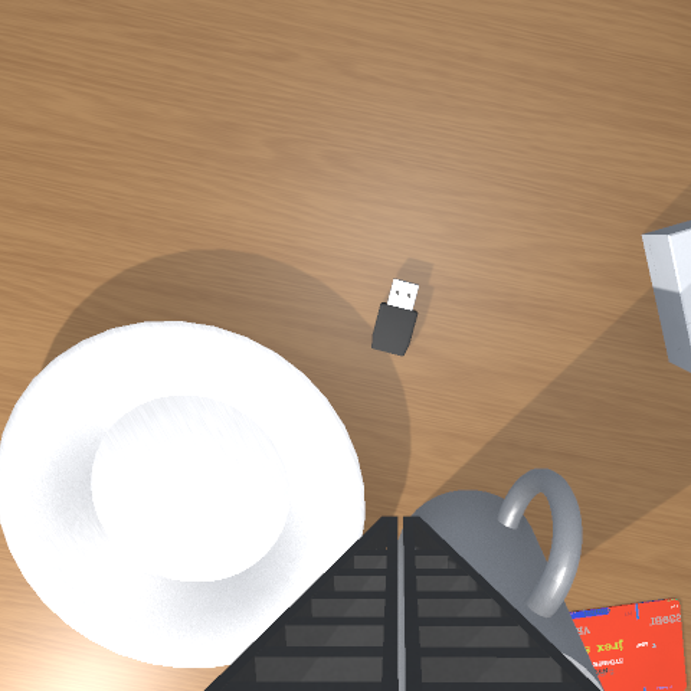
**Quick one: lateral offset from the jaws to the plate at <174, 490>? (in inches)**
Left 4 inches.

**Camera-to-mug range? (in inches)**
10 inches.

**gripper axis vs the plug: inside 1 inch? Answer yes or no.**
Yes.

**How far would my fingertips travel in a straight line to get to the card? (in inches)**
10 inches.

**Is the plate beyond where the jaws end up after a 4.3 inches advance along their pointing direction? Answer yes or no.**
Yes.

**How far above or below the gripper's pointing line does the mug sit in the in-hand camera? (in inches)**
Down 3 inches.

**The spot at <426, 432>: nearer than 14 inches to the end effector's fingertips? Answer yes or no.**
Yes.

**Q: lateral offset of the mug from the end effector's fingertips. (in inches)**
Right 2 inches.

